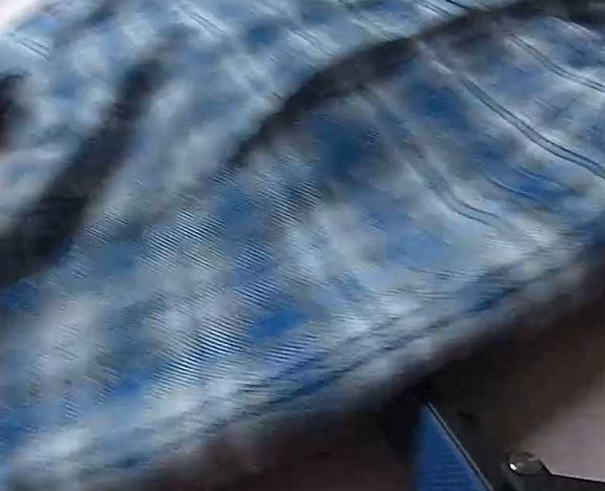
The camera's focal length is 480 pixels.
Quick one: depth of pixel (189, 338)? I'd say 13.4 centimeters.
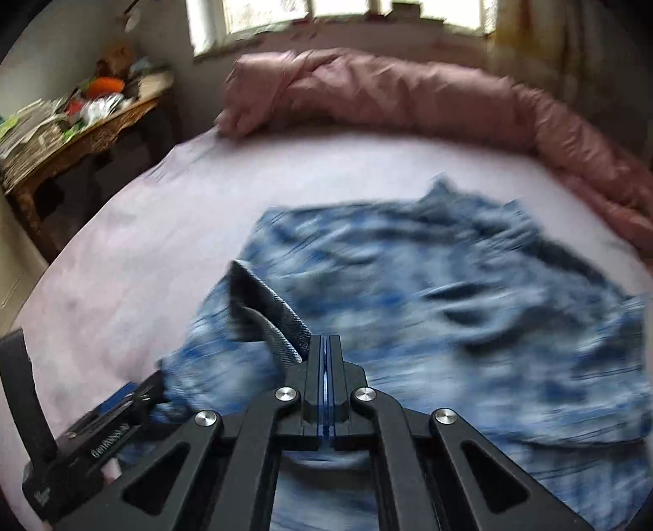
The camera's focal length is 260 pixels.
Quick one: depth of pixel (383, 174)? I'd say 41.5 centimeters.
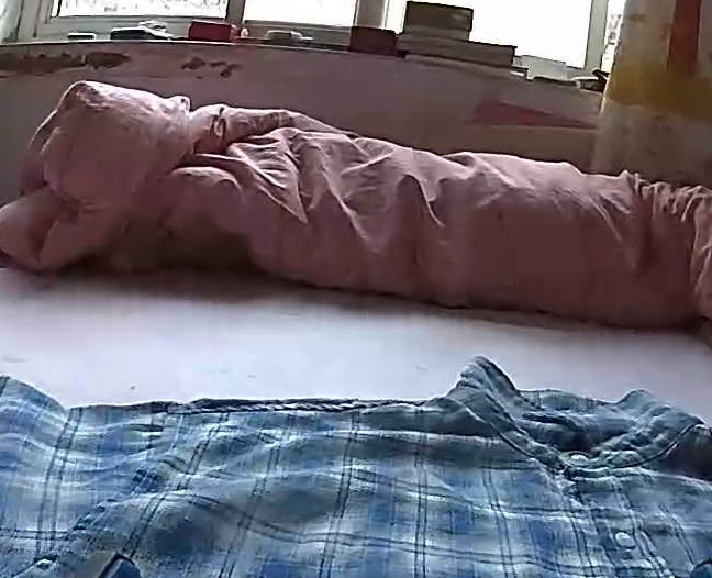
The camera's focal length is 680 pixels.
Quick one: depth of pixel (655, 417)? I'd say 44.6 centimeters.
